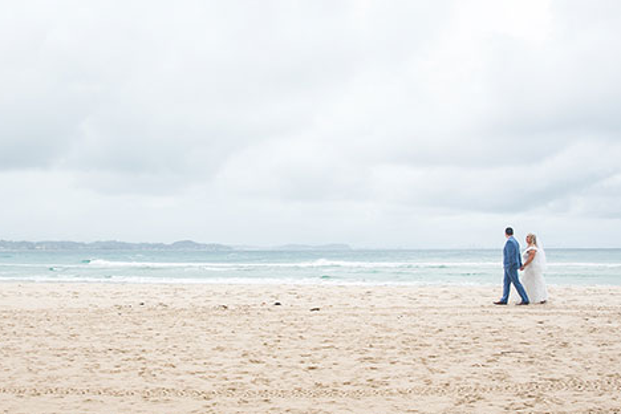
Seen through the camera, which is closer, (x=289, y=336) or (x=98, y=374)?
(x=98, y=374)

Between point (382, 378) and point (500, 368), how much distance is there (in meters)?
1.76

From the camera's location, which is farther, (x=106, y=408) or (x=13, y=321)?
(x=13, y=321)

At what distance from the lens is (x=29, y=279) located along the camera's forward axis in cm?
2803

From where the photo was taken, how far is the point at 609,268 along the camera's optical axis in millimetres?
41270

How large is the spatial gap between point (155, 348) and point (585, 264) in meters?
46.7

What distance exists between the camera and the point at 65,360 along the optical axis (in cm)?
800

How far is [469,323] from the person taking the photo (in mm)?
11872

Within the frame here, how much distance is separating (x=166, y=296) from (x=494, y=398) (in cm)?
1359

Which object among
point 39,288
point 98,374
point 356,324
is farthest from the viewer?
point 39,288

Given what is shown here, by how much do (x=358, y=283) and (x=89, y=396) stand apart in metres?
20.3

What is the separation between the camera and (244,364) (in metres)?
7.83

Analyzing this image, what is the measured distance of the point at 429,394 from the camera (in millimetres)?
6344

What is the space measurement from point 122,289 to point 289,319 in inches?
411

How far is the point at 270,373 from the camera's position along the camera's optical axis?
7.28 metres

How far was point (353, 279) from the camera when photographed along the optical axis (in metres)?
29.5

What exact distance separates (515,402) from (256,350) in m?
4.05

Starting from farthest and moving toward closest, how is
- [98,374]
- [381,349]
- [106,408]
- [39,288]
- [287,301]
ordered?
[39,288]
[287,301]
[381,349]
[98,374]
[106,408]

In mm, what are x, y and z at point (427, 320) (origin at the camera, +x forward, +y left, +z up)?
(12228, -2494, -2458)

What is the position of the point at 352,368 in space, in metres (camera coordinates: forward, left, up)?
(7.62, -0.55, -2.19)

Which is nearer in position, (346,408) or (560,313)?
(346,408)

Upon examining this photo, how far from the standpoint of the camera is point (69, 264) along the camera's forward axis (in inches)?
2032

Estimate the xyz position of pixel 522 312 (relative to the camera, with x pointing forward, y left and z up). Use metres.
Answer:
(13.63, -4.98, -2.53)
